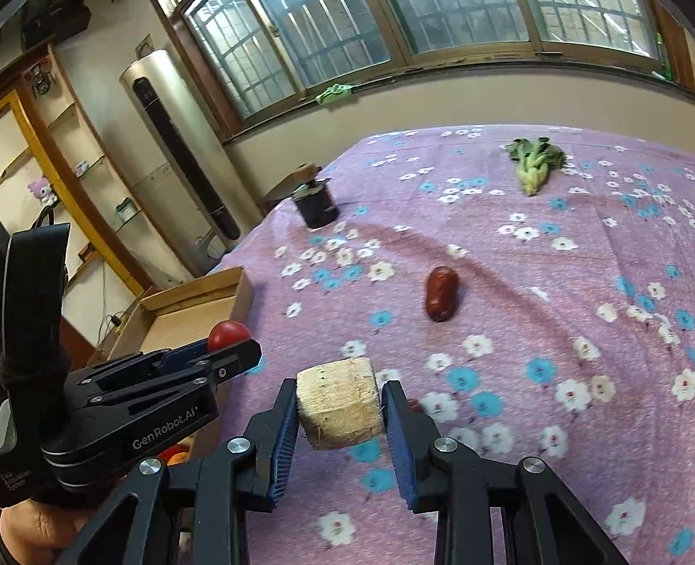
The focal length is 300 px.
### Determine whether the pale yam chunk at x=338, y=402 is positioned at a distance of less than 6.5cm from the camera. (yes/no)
no

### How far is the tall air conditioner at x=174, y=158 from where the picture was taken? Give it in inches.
63.1in

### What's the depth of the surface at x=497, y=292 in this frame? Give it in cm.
23.3cm

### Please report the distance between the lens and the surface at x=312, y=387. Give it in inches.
4.3in

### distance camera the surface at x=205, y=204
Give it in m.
1.821m

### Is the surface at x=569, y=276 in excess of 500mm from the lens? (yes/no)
no

